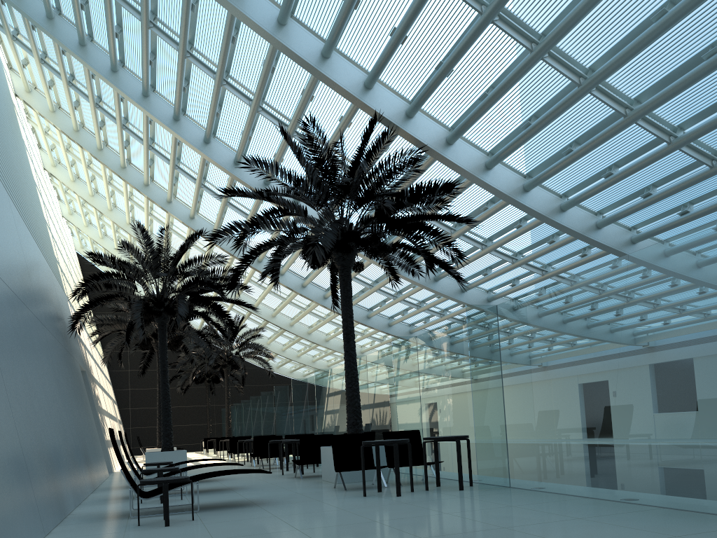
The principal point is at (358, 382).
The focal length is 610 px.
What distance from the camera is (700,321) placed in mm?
5659

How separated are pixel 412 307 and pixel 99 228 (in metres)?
18.7

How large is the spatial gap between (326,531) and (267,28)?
9.60 meters

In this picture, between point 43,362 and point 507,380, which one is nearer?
point 507,380

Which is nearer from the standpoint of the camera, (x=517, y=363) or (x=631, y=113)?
(x=517, y=363)

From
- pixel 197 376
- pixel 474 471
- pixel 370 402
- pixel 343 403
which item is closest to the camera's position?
pixel 474 471

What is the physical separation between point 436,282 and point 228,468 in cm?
838

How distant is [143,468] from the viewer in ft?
68.7

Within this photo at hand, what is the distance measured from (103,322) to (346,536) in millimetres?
17519

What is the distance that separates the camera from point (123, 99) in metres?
17.6

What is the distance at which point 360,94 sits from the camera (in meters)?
11.7

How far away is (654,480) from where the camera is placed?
6.23 metres

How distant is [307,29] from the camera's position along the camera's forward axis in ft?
37.9

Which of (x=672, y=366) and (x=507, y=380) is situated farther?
(x=507, y=380)

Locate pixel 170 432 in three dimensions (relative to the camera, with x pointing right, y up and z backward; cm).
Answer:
(-491, -130, -1593)

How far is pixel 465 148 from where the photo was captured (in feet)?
40.4

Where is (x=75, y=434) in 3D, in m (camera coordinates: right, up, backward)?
(-5.43, -1.00, -11.71)

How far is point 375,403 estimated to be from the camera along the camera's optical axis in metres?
13.8

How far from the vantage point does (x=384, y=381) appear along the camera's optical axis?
520 inches

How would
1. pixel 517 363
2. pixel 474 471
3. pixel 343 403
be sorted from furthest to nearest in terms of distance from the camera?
pixel 343 403
pixel 474 471
pixel 517 363

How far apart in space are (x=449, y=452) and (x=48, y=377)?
682 centimetres

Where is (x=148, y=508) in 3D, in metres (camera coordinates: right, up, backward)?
(-2.94, -1.77, -8.54)

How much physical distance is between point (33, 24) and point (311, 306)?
13.2 metres
